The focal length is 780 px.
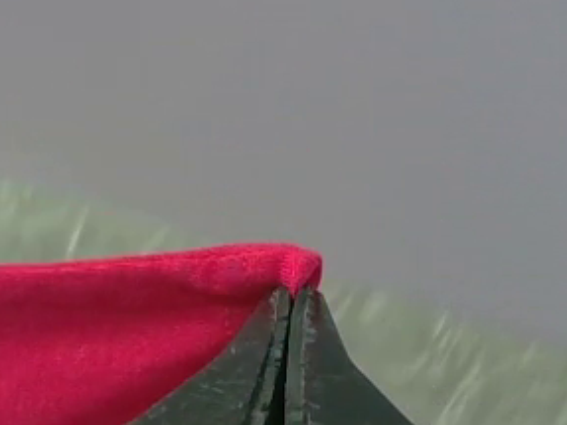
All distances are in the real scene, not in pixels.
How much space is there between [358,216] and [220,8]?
24.2 centimetres

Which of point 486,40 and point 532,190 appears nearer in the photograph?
point 486,40

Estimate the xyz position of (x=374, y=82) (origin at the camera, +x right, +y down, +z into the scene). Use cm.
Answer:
(7.6, -10.9, 64.6)

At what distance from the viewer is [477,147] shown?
26.05 inches

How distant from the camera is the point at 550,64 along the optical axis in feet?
1.925

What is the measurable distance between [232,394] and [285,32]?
57.0 centimetres

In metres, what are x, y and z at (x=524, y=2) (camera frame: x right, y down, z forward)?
(0.177, -0.153, 0.559)

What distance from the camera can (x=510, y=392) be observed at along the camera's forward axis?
0.791 m

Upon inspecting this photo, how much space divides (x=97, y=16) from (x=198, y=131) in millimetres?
137

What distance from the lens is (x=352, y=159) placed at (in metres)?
0.710

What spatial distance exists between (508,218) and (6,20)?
49.1 cm

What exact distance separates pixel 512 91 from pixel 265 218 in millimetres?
290

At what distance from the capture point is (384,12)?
60.0 centimetres

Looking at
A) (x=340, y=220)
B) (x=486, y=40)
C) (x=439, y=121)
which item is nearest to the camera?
(x=486, y=40)

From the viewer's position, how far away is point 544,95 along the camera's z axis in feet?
1.994

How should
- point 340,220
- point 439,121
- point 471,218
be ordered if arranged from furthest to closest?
point 340,220
point 471,218
point 439,121

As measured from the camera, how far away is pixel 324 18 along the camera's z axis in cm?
61.8

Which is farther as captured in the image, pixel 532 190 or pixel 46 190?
pixel 46 190

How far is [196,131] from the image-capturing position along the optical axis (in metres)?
0.741

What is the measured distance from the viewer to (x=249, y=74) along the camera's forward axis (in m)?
0.678

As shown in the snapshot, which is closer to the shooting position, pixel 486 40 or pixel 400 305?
pixel 486 40

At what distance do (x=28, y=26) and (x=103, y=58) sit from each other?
73 mm

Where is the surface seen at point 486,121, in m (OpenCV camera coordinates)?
(0.170, -0.076, 0.641)
